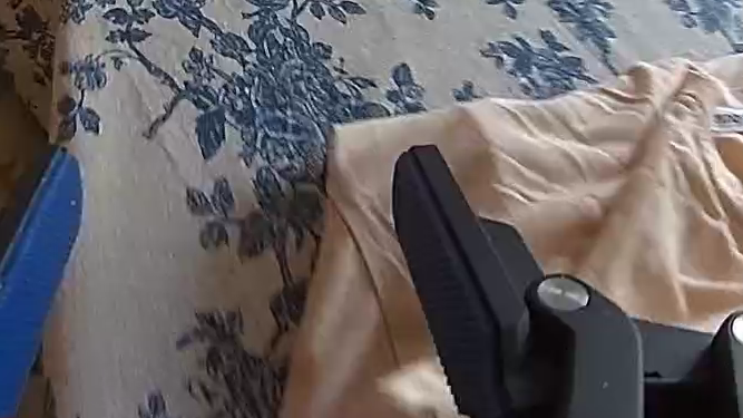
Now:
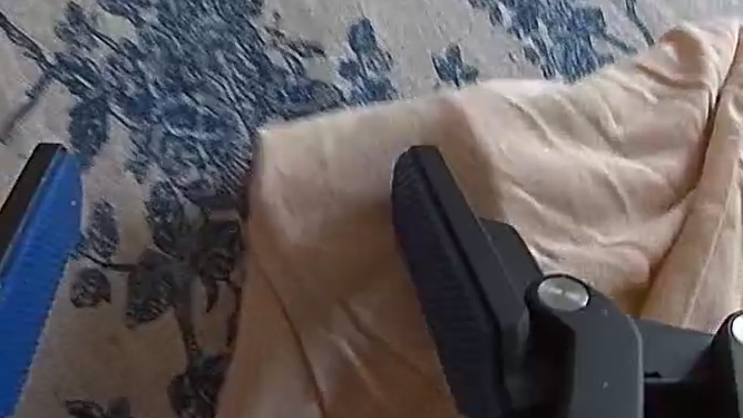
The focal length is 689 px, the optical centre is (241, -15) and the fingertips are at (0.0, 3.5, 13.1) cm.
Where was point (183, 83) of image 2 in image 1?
[276, 102]
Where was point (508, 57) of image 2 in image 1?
[508, 89]
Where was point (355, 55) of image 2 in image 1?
[398, 86]
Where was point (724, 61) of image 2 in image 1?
[669, 86]
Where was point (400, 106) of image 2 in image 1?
[430, 113]
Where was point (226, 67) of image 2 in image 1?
[307, 93]
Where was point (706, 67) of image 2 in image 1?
[653, 89]
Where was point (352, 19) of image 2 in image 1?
[395, 63]
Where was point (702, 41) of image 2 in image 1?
[652, 73]
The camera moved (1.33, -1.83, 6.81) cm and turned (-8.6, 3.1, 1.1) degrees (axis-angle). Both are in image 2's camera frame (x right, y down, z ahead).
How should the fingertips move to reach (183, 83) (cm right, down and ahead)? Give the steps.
In image 1: (276, 102)
Lens distortion: small
Corrected for the turn = (276, 102) rotated by (8.6, -3.1, -1.1) degrees = (240, -3)
Disparity in y = -3 - 83 = -86 px
Pixels from centre = -3 - (-15) = 12 px
Depth = (focal length * move down - pixels from centre * move ahead) / disparity = (689 * (-1.83) - 12 * 6.81) / (-86) = (-1260.87 - 81.72) / (-86) = -1342.59 / (-86) = 15.6 cm
Right of the camera = (x - centre x) * depth / focal length = (183 - 241) * 15.6 / 689 = -1.3 cm
Down from the camera = (y - centre y) * depth / focal length = (83 - (-15)) * 15.6 / 689 = 2.2 cm
Offset = (right, down, depth) - fingertips = (-1.3, 2.2, 15.6) - (0.0, 3.5, 13.1) = (-1.3, -1.3, 2.5) cm
Between the fingers? no
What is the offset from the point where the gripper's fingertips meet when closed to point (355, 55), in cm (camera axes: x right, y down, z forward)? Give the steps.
In image 1: (398, 86)
Lens distortion: small
Corrected for the turn = (398, 86) rotated by (8.6, -3.1, -1.1) degrees = (359, -21)
Disparity in y = -21 - 55 = -76 px
Pixels from centre = -21 - (-15) = -6 px
Depth = (focal length * move down - pixels from centre * move ahead) / disparity = (689 * (-1.83) - (-6) * 6.81) / (-76) = (-1260.87 - (-40.86)) / (-76) = -1220.01 / (-76) = 16.1 cm
Right of the camera = (x - centre x) * depth / focal length = (355 - 241) * 16.1 / 689 = 2.7 cm
Down from the camera = (y - centre y) * depth / focal length = (55 - (-15)) * 16.1 / 689 = 1.6 cm
Offset = (right, down, depth) - fingertips = (2.7, 1.6, 16.1) - (0.0, 3.5, 13.1) = (2.7, -1.9, 3.0) cm
Between the fingers? no
